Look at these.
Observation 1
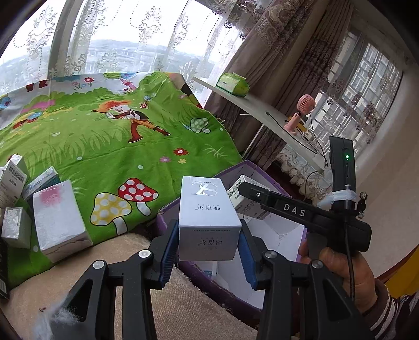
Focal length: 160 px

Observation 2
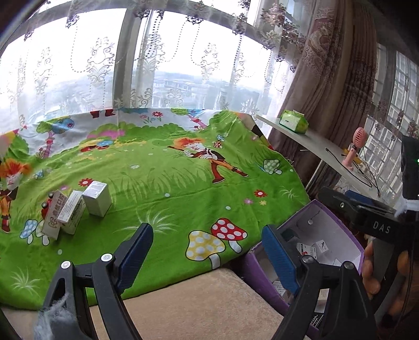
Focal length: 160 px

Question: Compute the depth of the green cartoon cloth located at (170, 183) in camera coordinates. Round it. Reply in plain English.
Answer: The green cartoon cloth located at (170, 183) sits 34 cm from the camera.

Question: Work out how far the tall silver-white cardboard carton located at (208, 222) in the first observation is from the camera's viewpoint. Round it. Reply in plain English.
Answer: The tall silver-white cardboard carton located at (208, 222) in the first observation appears at a camera distance of 10 cm.

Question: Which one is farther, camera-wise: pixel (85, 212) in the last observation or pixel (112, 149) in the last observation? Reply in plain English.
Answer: Of the two, pixel (85, 212) in the last observation and pixel (112, 149) in the last observation, the farther is pixel (112, 149) in the last observation.

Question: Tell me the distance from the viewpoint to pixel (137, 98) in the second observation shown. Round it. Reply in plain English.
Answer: The camera sees pixel (137, 98) in the second observation shown at a depth of 56 cm.

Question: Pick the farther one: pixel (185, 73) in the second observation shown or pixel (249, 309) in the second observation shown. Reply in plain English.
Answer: Between pixel (185, 73) in the second observation shown and pixel (249, 309) in the second observation shown, the one lying at greater depth is pixel (185, 73) in the second observation shown.

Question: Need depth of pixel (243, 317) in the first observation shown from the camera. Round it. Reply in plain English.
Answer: Pixel (243, 317) in the first observation shown lies at roughly 18 cm from the camera.

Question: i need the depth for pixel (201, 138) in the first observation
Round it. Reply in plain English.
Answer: Measured from the camera, pixel (201, 138) in the first observation is 40 cm away.

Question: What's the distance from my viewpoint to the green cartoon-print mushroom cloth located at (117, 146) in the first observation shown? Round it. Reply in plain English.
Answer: The depth of the green cartoon-print mushroom cloth located at (117, 146) in the first observation shown is 28 cm.

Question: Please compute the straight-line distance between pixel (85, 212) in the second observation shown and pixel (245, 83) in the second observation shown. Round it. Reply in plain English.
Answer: Between pixel (85, 212) in the second observation shown and pixel (245, 83) in the second observation shown, the distance is 86 cm.

